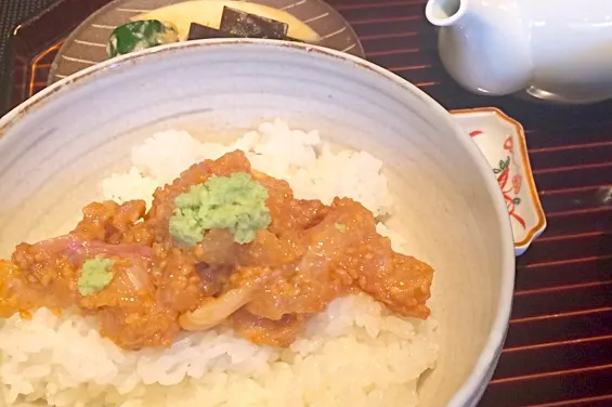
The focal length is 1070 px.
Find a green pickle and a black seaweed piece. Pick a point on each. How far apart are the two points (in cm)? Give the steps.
Green pickle: pixel (140, 37), depth ≈ 40.6 cm
Black seaweed piece: pixel (251, 25), depth ≈ 41.8 cm
Gap across the image ≈ 4.2 cm
Depth gap = 41.8 − 40.6 = 1.2 cm
Distance = √(gap across the image² + depth gap²) = √(4.2² + 1.2²) = 4.4 cm
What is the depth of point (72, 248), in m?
0.323
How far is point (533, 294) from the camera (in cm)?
37.2
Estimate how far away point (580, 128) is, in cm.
41.7
